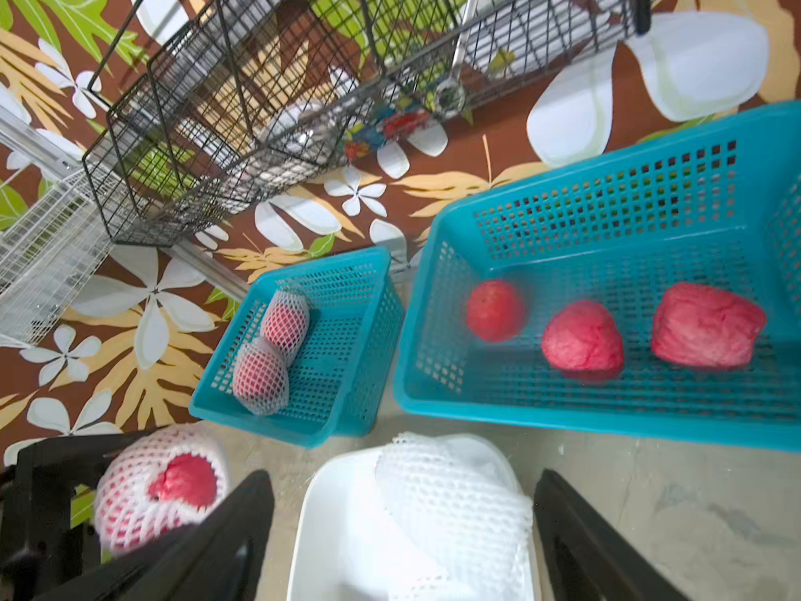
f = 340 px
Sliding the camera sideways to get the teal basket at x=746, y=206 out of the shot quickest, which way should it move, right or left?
left
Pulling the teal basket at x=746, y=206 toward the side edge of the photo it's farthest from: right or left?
left
